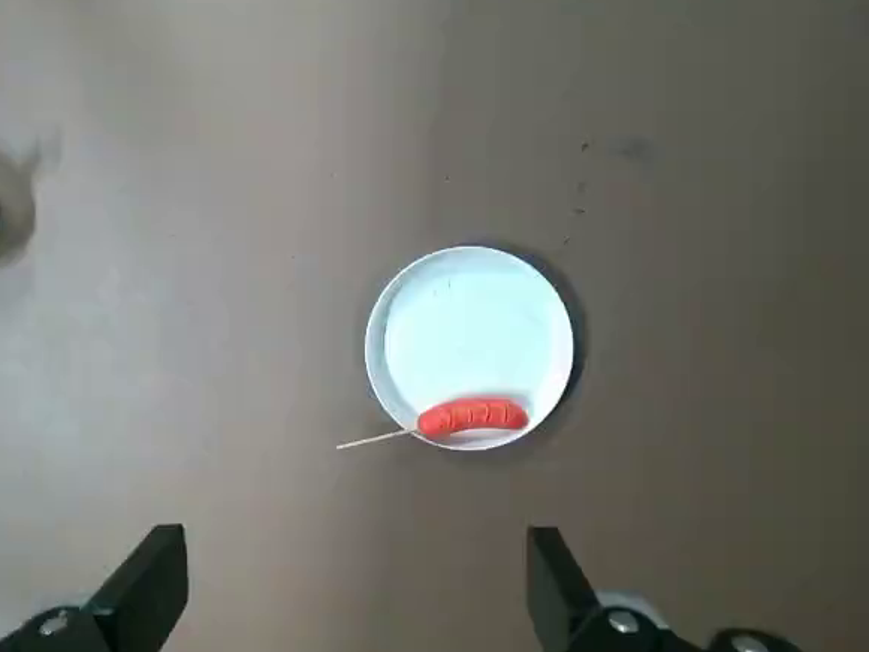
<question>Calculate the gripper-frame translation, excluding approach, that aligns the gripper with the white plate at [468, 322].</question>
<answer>76 mm right, then 17 mm up</answer>
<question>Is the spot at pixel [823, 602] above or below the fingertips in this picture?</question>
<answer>below</answer>
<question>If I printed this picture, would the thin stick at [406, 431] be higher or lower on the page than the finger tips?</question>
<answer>higher</answer>
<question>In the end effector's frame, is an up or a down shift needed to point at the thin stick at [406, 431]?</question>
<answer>down</answer>
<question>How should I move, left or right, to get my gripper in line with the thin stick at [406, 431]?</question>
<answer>right</answer>
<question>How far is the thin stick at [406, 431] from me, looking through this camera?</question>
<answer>537 mm</answer>
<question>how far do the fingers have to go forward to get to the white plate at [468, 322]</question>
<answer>375 mm</answer>
